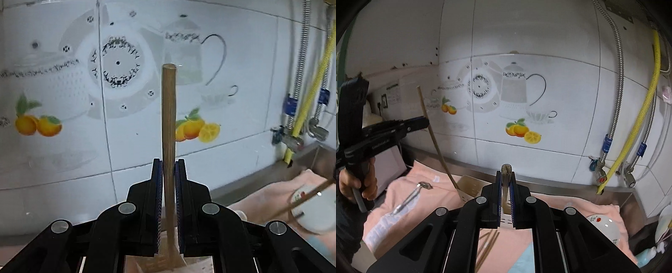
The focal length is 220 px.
> Between the surface at x=55, y=217 and the surface at x=325, y=249, which is at greater depth? Answer in a sentence.
I think the surface at x=325, y=249.
> From this vantage point, how far off is the surface at x=27, y=73? Answer in a sentence.
The camera is 21.5 centimeters from the surface at x=27, y=73.
> Which of these is closer to the viewer: the surface at x=216, y=158 or the surface at x=76, y=65? Answer in a sentence.
The surface at x=76, y=65 is in front.
> need distance the surface at x=119, y=239 to the surface at x=216, y=158
Answer in a sentence.
I'd say 36.3 centimeters.
> Estimate the camera's range to the surface at x=119, y=239. Tell me briefly.
Roughly 6.8 centimeters from the viewpoint.
